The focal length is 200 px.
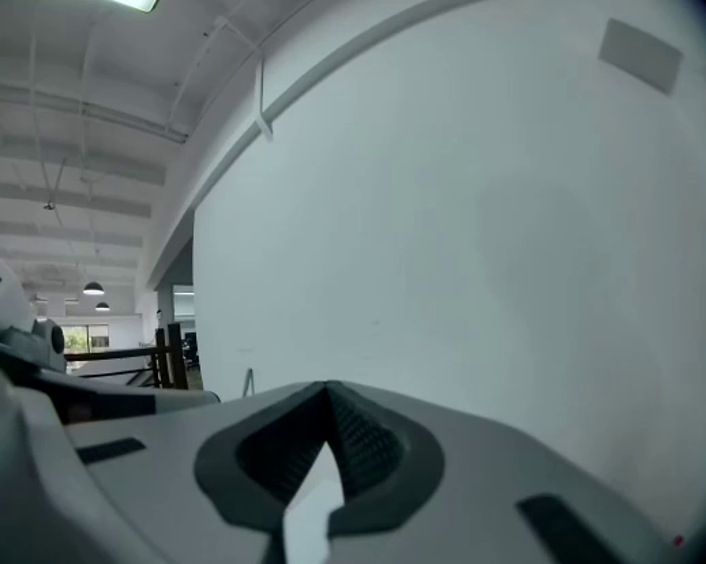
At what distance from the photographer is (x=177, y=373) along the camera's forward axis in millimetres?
1738

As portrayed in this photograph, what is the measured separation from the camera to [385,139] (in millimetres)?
499

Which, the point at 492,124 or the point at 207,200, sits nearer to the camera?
the point at 492,124

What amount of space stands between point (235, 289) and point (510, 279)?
3.214ft

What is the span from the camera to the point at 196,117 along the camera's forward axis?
5.012 feet

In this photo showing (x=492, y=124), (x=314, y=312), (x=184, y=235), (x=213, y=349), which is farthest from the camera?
(x=184, y=235)

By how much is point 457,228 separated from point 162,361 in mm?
3079

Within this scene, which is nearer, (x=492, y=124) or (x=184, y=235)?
(x=492, y=124)

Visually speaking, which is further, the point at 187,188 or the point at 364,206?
the point at 187,188

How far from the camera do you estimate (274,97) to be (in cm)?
70.9

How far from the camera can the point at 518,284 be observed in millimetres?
346

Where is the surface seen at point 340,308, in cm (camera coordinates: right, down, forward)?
(-3.4, 7.2, 55.2)

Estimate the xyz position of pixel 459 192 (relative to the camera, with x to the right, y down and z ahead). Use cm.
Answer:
(23.5, -19.1, 40.6)

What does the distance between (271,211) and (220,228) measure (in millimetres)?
502

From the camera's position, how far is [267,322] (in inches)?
28.05

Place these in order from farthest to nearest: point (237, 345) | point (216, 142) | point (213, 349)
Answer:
point (216, 142), point (213, 349), point (237, 345)

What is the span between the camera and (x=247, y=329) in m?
0.785

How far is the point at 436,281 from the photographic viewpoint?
429 millimetres

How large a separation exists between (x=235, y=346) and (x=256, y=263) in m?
0.414

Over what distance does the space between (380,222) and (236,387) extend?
95.9 centimetres

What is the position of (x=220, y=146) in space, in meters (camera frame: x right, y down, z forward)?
(-0.883, -0.932, 1.068)

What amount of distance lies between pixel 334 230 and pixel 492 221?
0.393 meters

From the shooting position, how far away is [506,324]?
0.354 m
